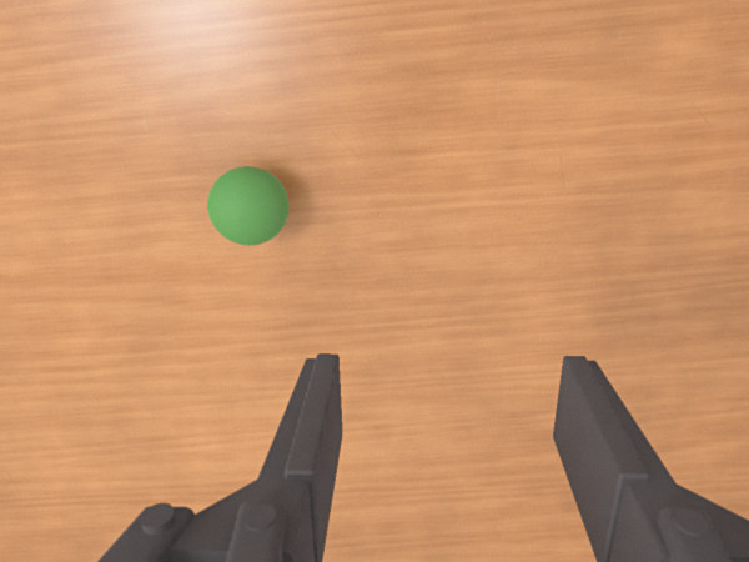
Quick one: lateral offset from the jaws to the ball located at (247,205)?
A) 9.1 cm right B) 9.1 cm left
B) 9.1 cm left
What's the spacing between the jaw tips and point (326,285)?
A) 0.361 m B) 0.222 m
B) 0.222 m
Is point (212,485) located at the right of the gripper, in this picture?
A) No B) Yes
A) No
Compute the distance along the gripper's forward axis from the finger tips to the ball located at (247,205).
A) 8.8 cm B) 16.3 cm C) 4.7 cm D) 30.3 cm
B) 16.3 cm
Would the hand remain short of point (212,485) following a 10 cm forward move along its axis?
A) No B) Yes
B) Yes
